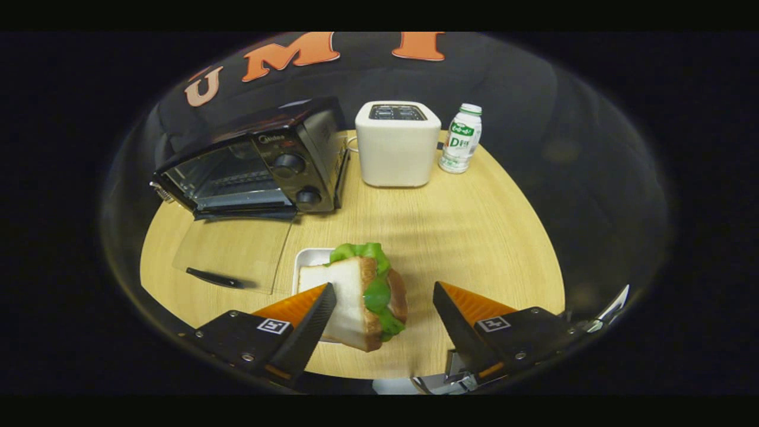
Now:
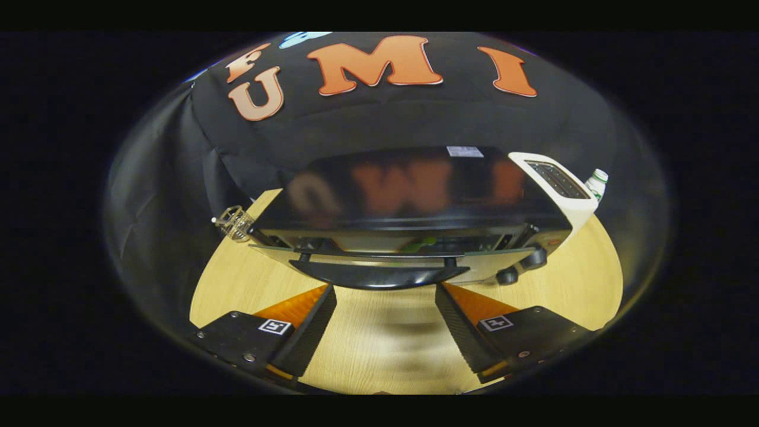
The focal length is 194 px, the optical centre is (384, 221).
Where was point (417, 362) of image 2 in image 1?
[255, 288]
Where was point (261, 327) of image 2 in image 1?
on the gripper
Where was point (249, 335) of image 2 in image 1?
on the gripper
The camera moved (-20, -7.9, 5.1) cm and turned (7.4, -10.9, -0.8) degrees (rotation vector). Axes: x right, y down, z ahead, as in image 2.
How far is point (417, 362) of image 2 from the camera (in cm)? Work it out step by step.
Same point in image 1: (255, 288)
Lens distortion: too large to triangulate
Depth by eye ≈ 20.0 cm
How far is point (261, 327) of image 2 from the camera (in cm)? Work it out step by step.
Same point in image 1: it moves with the camera, so can't triangulate
Depth by eye ≈ 6.4 cm
